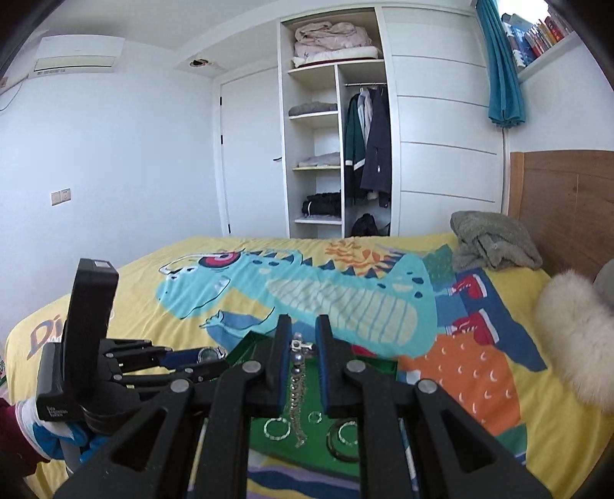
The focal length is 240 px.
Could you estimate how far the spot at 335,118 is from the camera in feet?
4.7 ft.
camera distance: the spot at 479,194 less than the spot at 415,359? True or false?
False.
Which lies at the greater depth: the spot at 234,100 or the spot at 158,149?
The spot at 234,100.
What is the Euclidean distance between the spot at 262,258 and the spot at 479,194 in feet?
4.2 ft.
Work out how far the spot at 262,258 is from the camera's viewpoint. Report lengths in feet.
3.0 ft.
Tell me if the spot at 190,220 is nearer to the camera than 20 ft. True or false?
True.
